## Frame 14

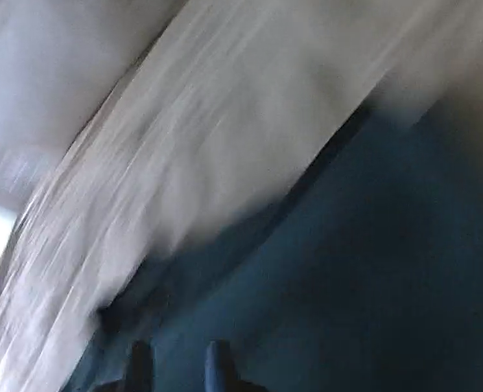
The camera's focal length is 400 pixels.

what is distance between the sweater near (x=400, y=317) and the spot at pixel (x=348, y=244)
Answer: My estimate is 4.7 centimetres.
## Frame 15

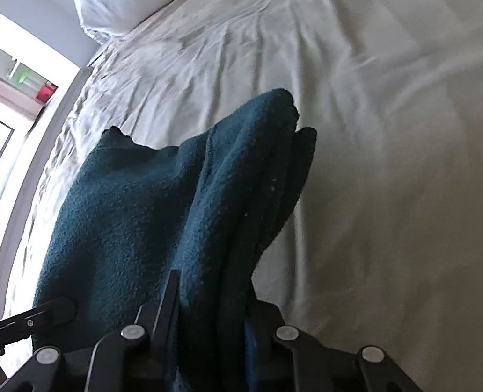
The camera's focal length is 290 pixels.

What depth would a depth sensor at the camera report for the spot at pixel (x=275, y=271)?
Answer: It's 21.2 centimetres away.
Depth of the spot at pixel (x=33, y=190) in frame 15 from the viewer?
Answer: Looks like 129.8 centimetres.
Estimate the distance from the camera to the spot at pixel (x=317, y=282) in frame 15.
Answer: It's 19.0 centimetres away.
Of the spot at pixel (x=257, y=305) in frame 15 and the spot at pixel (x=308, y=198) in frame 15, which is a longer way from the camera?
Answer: That's the spot at pixel (x=308, y=198) in frame 15.
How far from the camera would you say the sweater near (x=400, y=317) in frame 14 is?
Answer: Approximately 14.1 centimetres.
